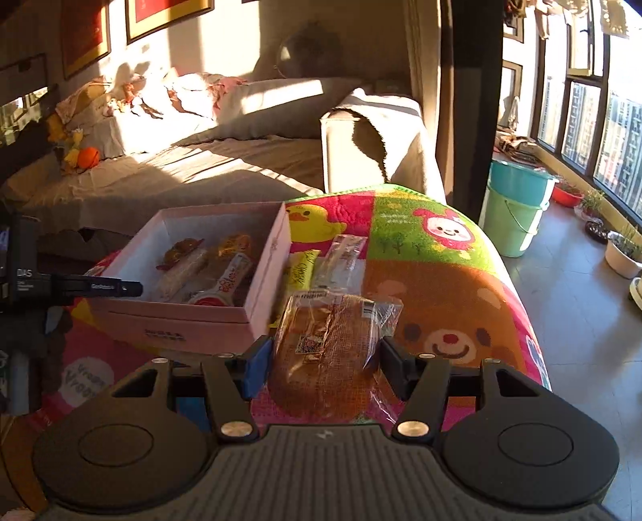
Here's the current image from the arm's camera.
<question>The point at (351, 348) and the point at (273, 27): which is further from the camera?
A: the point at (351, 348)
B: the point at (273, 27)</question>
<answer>B</answer>
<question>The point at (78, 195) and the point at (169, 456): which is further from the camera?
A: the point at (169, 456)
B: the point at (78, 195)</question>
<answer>B</answer>
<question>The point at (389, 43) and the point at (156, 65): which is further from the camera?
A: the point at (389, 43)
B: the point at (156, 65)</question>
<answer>B</answer>
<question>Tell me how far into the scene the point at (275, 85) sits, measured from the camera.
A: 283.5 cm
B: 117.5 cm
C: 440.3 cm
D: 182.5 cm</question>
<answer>B</answer>
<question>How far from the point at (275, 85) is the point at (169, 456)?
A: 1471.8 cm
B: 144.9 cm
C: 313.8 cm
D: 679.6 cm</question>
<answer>B</answer>
